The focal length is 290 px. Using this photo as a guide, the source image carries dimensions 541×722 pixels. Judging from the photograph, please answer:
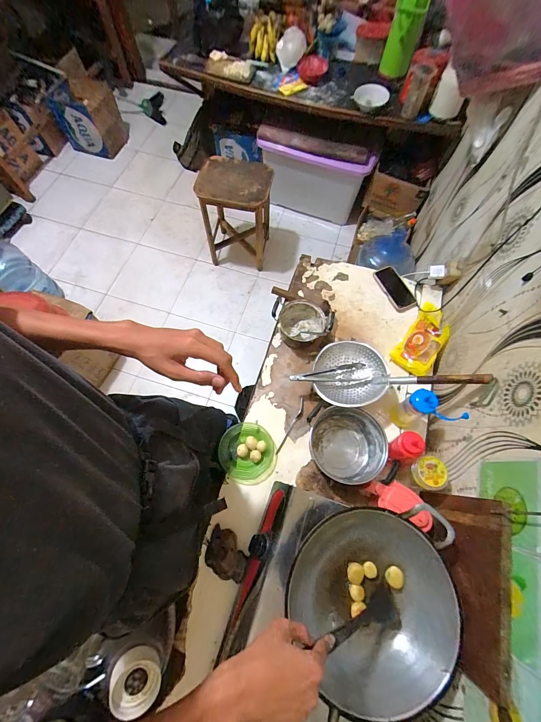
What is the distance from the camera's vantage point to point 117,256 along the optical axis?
1.737 meters

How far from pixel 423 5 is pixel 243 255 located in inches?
47.25

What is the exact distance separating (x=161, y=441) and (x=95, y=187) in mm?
1844

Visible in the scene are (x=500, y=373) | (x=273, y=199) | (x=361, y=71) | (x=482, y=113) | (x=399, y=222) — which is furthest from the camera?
(x=273, y=199)

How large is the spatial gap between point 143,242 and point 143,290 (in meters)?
0.319

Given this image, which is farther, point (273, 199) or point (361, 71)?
point (273, 199)

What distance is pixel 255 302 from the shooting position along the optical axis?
1672 millimetres

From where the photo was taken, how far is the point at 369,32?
1.181 meters

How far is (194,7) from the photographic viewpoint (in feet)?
4.880

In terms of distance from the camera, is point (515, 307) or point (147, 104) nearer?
point (515, 307)

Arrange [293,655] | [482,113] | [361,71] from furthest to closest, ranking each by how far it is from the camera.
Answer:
[361,71]
[482,113]
[293,655]

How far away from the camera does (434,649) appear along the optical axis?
20.13 inches

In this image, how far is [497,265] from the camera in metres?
0.740

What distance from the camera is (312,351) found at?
2.943 feet

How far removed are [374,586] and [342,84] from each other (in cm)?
176.5

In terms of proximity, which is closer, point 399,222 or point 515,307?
point 515,307

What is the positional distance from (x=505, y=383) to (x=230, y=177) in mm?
1349

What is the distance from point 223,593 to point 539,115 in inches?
54.93

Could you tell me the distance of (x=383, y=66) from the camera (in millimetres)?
1394

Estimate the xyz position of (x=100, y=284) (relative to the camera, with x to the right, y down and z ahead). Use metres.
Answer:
(-0.959, -0.430, 1.645)

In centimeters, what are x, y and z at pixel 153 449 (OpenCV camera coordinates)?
(-30.6, 23.1, 76.0)

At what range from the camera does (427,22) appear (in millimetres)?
1153

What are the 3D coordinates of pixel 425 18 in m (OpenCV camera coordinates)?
(0.601, -1.325, 1.128)
